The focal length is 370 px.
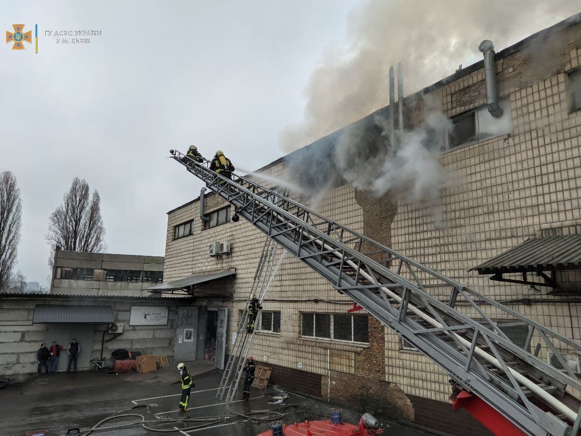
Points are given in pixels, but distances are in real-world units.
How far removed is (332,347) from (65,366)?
11773mm

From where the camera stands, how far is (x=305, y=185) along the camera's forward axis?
12969 mm

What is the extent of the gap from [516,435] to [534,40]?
7.40 m

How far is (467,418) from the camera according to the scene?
7740 millimetres

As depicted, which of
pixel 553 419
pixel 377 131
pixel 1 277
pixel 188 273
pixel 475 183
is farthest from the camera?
pixel 1 277

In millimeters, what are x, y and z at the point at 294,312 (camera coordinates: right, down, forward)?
(125, 3226, 12601)

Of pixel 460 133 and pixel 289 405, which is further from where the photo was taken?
pixel 289 405

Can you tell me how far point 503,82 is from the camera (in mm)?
8112

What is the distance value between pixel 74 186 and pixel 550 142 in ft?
145

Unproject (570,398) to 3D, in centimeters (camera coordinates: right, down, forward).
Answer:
(331, 214, 437)

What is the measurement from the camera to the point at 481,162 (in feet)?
27.3

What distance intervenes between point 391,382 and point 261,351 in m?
6.01

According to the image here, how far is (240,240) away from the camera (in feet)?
51.7

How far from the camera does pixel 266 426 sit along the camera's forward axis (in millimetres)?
9163

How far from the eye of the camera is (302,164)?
509 inches

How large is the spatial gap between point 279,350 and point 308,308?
7.42ft

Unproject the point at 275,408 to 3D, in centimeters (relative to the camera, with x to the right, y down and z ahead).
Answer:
(-43, 542, 1048)

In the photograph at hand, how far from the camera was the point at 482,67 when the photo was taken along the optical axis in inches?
332

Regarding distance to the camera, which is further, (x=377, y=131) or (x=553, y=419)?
(x=377, y=131)

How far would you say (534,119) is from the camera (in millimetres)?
7554

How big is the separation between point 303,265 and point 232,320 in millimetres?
5202

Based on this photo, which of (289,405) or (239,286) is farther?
(239,286)

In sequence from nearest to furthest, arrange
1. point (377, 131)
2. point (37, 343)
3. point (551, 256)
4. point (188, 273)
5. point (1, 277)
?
point (551, 256)
point (377, 131)
point (37, 343)
point (188, 273)
point (1, 277)
